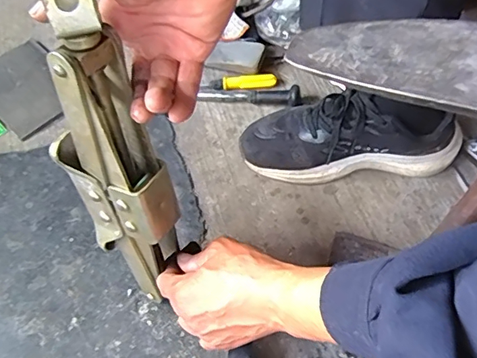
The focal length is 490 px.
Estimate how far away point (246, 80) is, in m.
0.669
